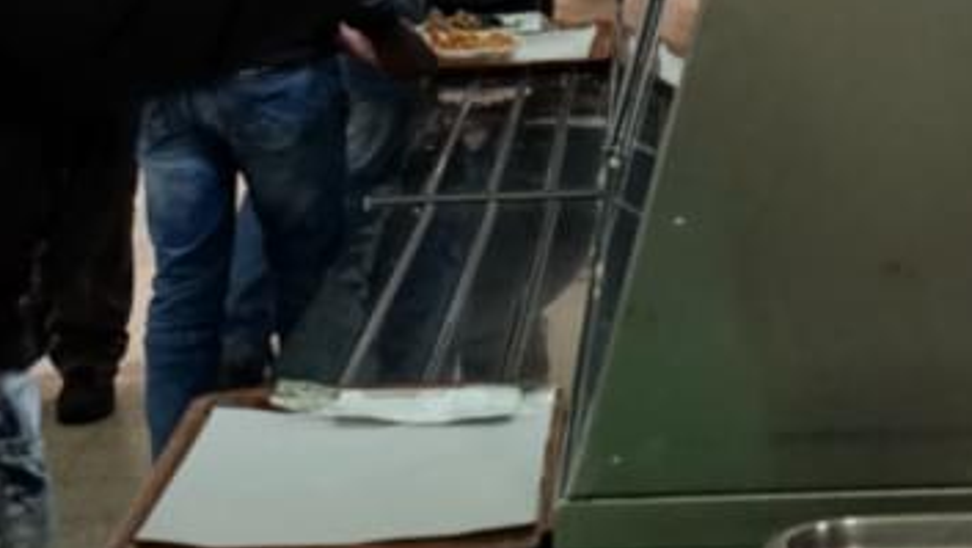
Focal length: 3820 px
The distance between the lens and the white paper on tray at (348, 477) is 9.8 feet.
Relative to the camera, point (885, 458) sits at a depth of 9.4 feet.
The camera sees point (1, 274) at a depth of 9.1 feet.
